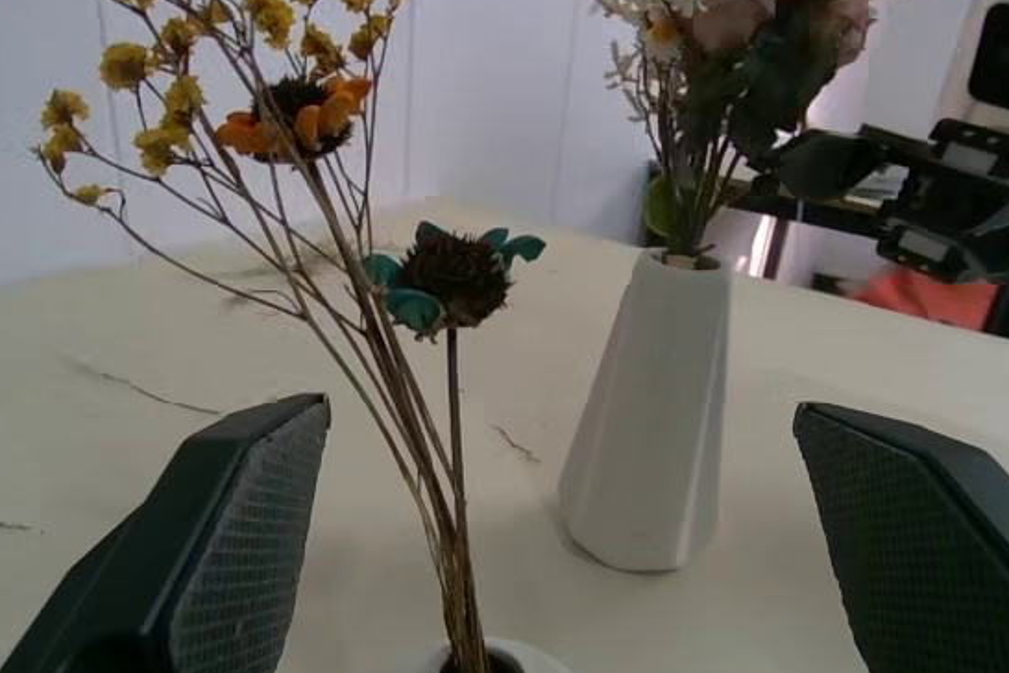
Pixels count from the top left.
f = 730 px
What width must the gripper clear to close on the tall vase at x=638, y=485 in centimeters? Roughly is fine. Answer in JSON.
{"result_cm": 6}
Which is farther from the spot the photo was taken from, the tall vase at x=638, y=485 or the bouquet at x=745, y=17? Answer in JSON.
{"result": "tall vase"}
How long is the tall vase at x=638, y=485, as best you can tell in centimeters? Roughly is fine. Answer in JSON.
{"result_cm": 14}
